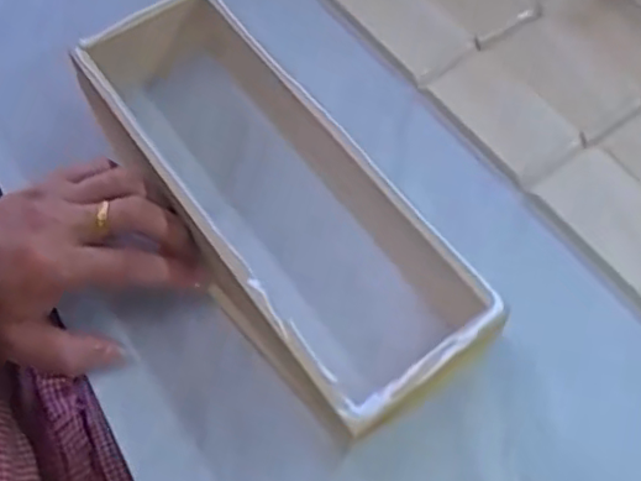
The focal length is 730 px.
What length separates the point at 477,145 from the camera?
0.472 m

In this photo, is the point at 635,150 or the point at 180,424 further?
the point at 635,150

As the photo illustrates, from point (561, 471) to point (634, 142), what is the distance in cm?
21.5

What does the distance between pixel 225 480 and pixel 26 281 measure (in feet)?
0.483

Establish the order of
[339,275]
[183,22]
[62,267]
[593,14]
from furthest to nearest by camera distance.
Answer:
1. [593,14]
2. [183,22]
3. [339,275]
4. [62,267]

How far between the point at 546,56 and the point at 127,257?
31.6cm

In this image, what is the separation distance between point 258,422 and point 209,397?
30 mm

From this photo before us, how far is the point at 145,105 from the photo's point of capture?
1.559 feet

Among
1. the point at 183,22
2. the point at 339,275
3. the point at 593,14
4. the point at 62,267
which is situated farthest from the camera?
the point at 593,14

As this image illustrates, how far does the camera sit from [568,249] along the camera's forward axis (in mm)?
437

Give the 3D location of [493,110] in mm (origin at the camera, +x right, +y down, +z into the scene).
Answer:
(115, -86, 487)

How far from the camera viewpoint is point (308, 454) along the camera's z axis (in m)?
0.387

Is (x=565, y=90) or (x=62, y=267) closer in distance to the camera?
(x=62, y=267)

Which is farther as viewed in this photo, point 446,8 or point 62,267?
point 446,8

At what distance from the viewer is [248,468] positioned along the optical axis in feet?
1.258

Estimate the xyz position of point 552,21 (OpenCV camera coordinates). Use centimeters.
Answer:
(16.1, -15.2, 50.8)

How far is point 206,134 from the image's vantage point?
47.2 centimetres

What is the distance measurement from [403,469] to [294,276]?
0.122 metres

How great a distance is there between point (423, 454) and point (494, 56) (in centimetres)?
27.8

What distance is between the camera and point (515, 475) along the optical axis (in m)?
0.386

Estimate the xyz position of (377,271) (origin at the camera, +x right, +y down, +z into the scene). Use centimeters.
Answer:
(3.3, 1.8, 42.3)

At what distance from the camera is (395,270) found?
0.423m

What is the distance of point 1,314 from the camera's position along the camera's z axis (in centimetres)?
38.6
